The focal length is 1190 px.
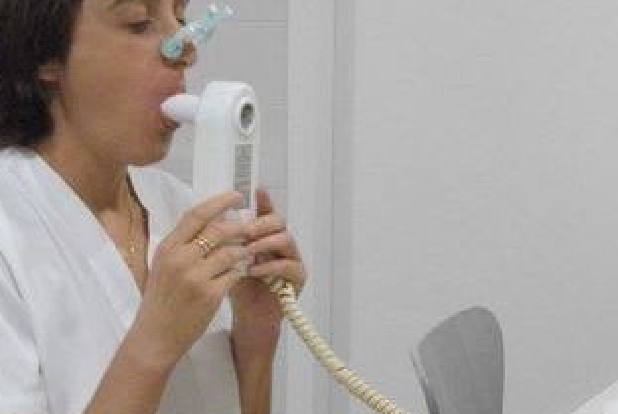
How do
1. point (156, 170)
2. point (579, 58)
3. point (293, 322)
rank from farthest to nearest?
point (579, 58), point (156, 170), point (293, 322)

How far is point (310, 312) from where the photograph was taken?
2.67 m

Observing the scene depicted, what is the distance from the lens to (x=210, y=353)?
4.68 feet

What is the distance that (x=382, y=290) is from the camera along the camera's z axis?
8.70 feet

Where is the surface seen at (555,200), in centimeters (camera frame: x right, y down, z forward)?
(51, -2, 243)

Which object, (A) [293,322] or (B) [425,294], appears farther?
(B) [425,294]

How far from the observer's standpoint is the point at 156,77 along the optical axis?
4.31ft

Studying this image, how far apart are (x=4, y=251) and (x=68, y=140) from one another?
0.58 ft

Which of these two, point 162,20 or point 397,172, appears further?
point 397,172

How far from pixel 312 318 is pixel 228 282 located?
4.82 ft

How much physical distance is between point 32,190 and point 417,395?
1.48 m

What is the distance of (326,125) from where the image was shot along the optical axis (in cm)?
266

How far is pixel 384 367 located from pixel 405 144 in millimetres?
506

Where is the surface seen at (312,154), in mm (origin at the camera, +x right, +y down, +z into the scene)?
(9, -114, 2623)

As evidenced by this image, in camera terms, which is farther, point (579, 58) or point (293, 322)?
point (579, 58)

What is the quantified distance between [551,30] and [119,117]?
1.32 m

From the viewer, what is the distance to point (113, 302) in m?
1.32

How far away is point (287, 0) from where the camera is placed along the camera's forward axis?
102 inches

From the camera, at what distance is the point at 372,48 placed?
8.60ft

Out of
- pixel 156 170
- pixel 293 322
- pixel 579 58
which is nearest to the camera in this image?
pixel 293 322

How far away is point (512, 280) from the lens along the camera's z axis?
249 cm

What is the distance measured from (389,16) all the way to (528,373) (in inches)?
32.4

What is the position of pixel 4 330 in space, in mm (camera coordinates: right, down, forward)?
(-302, 124, 1211)
